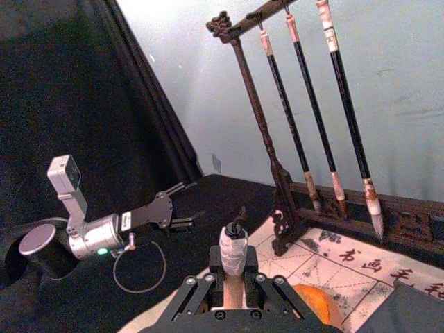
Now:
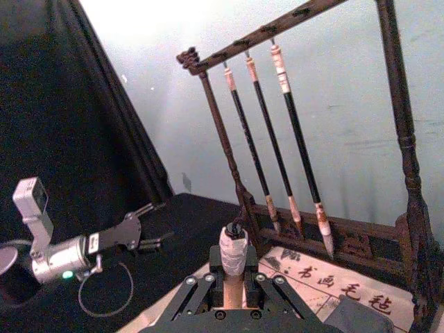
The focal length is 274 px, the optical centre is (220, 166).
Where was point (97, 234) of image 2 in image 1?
[129, 213]
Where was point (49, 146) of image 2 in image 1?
[82, 128]
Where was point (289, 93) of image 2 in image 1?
[337, 51]
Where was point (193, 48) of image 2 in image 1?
[224, 13]
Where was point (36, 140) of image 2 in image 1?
[69, 122]
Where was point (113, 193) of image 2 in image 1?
[144, 174]
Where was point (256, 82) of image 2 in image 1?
[297, 42]
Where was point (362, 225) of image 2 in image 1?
[421, 204]
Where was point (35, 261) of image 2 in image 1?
[71, 237]
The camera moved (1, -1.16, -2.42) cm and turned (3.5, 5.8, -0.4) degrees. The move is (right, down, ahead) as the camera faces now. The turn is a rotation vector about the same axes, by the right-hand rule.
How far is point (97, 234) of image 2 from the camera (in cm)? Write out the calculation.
Same point in image 1: (129, 213)
Lens distortion: small
Corrected for the turn = (129, 213) rotated by (-3.5, -5.8, 0.4) degrees = (95, 232)
Parallax in x = 95 - 97 = -2 px, too small to triangulate
Depth by eye ≈ 47.2 cm
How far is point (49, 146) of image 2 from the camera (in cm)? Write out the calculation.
Same point in image 1: (82, 128)
Lens distortion: small
Corrected for the turn = (82, 128) rotated by (-3.5, -5.8, 0.4) degrees = (47, 142)
Parallax in y = 142 - 146 = -4 px, too small to triangulate
Depth by eye ≈ 87.8 cm
